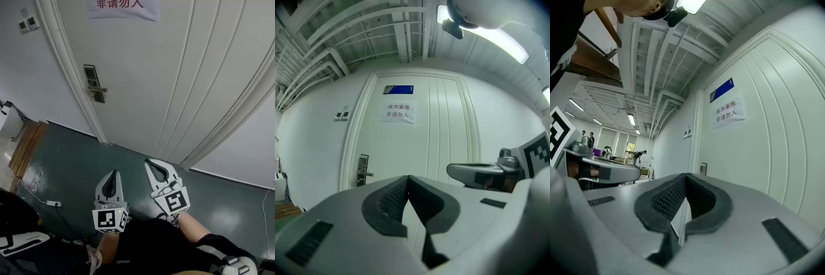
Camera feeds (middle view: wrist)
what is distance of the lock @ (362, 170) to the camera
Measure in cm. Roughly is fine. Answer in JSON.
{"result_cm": 51}
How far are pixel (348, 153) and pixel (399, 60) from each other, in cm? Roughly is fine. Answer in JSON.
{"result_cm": 131}
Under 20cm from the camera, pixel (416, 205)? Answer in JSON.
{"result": true}
